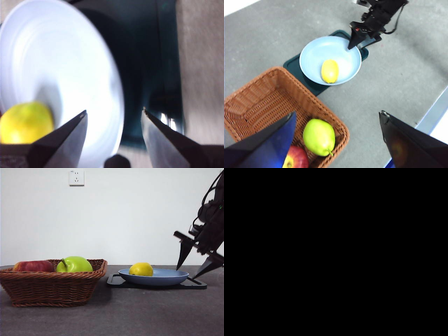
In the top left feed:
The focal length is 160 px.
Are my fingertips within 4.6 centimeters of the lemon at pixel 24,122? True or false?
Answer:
False.
